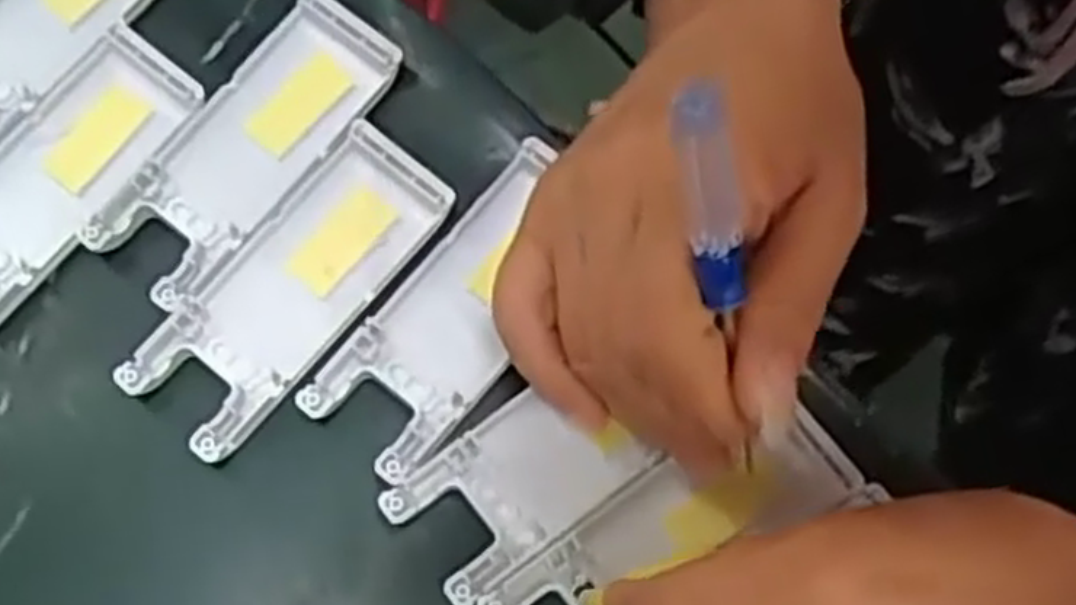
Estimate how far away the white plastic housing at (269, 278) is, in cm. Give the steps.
Edge pixels: (442, 182), (191, 453)
Physical size ≈ 10.8 cm
Apparent size = √((442 − 191)² + (453 − 182)²) = 369 px
Focal length ≈ 1110 px
Distance from the camera = focal length × physical size ÷ apparent size = 1110 × 10.8 ÷ 369 = 32.5 cm
